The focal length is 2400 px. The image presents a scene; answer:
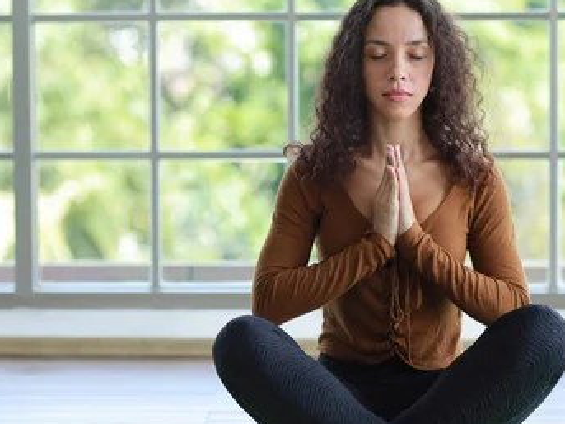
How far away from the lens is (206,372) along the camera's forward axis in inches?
297

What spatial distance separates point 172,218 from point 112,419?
23.1 ft

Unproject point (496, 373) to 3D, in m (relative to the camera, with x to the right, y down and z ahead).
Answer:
(0.41, 0.31, 4.59)

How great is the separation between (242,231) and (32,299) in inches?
179

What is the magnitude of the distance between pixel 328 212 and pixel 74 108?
8.79 metres

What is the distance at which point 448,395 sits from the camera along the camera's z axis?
4.62 metres

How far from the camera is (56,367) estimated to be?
25.4ft

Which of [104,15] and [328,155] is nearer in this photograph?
[328,155]

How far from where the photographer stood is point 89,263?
13.5 m

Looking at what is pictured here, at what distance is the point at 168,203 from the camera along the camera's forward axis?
43.6ft

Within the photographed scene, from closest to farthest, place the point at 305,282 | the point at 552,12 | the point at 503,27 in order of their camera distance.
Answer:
1. the point at 305,282
2. the point at 552,12
3. the point at 503,27

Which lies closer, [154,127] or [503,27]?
[154,127]

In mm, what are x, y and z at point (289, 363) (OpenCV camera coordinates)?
(13, 290, 4605)

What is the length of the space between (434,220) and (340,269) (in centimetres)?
29

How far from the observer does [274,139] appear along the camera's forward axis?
546 inches

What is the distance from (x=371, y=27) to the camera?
197 inches

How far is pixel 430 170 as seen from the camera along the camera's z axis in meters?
5.03

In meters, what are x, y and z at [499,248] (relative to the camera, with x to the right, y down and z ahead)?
(0.45, 0.07, 4.94)

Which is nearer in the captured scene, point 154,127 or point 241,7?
point 154,127

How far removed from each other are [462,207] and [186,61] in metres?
8.56

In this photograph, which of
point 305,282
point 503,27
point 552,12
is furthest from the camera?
point 503,27

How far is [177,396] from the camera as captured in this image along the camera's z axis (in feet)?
22.4

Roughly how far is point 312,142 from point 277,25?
788 cm
